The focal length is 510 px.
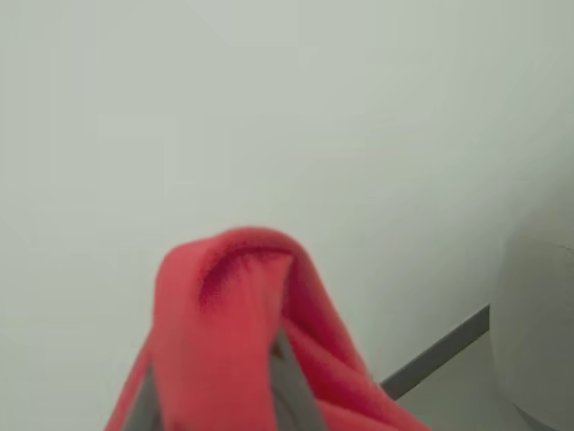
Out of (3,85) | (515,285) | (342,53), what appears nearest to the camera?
(3,85)

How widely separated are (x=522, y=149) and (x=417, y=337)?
1.223 feet

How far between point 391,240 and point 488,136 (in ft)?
0.829

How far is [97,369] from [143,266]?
0.427ft

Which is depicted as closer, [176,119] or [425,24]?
[176,119]

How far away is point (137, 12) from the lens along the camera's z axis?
54.5 cm

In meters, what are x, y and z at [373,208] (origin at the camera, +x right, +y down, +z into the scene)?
(0.124, -0.010, 0.761)

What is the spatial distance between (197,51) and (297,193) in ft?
0.734

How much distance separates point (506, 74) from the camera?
868 mm

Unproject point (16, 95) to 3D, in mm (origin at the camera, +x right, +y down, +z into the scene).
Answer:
(-276, -123, 493)

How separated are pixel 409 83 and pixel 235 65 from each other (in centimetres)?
28.1

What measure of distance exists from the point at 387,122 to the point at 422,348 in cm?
37.0

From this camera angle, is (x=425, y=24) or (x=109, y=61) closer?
(x=109, y=61)

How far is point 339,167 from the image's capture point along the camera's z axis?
0.719 m

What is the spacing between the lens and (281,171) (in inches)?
26.36

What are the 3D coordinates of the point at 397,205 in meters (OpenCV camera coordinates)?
(0.163, -0.015, 0.785)

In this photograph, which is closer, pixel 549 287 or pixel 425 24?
pixel 549 287

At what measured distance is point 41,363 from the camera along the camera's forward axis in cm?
53.7

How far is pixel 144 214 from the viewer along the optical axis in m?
0.581

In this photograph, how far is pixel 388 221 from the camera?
778 millimetres

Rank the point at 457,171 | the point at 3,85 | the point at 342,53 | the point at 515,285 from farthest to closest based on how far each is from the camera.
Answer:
the point at 457,171 > the point at 342,53 > the point at 515,285 > the point at 3,85

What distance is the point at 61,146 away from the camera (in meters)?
0.522

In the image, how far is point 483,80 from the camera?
84.3 cm
